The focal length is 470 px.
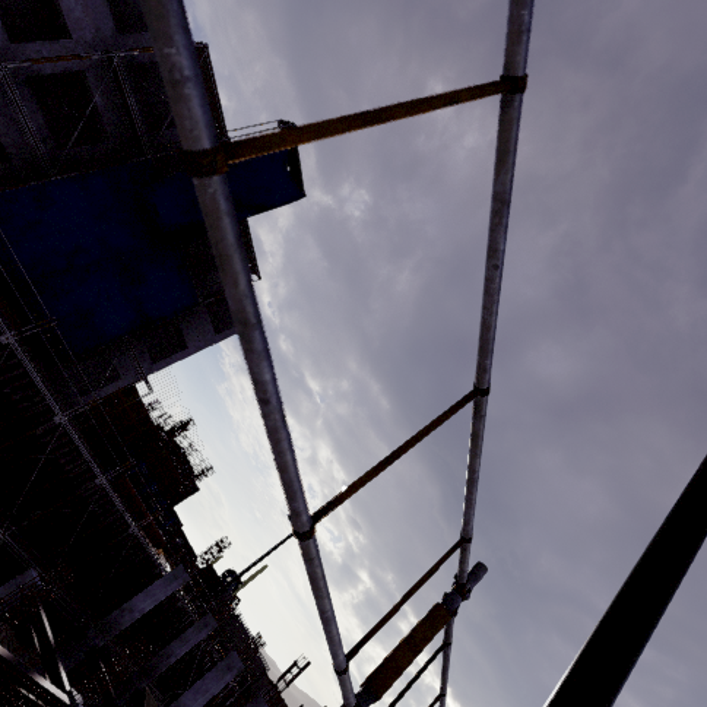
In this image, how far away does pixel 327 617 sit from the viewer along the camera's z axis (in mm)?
1006

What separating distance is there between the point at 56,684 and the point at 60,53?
22985 mm

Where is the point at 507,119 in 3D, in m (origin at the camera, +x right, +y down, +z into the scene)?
(0.24, -0.36, 0.70)

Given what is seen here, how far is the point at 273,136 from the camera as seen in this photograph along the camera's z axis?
1.57 feet

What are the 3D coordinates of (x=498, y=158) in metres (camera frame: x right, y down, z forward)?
(0.24, -0.32, 0.74)

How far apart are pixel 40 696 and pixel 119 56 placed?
22381mm

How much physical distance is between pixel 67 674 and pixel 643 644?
114ft

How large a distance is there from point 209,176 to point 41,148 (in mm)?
25795

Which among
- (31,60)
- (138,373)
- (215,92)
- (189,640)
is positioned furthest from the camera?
(138,373)

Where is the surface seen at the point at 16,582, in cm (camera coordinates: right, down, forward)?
(-1164, 793, 1732)

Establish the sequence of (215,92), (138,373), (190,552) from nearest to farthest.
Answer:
(215,92), (138,373), (190,552)

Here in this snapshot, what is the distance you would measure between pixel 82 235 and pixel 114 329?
490cm

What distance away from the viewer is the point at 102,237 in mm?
22312

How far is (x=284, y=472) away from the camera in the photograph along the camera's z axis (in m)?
0.71

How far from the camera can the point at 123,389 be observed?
92.0ft

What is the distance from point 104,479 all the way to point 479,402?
2481 cm

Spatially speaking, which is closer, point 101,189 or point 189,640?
point 101,189

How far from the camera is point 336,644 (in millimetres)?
1093

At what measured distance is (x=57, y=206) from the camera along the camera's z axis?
67.9ft

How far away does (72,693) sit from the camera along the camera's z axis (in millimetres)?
14390

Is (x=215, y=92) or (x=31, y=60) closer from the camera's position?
(x=31, y=60)

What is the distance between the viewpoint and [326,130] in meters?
0.51

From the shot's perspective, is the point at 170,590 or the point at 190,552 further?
the point at 190,552
